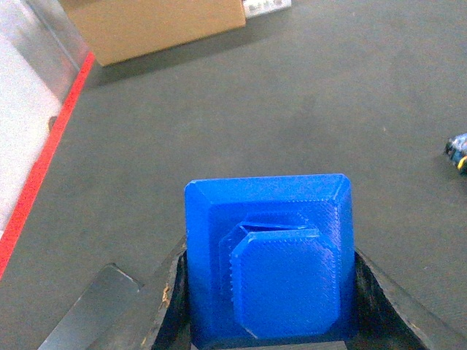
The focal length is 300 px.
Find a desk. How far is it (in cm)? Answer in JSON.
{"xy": [306, 95], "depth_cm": 59.3}
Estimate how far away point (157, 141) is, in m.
0.61
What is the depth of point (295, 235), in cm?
7.0
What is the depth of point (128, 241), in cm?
46.4
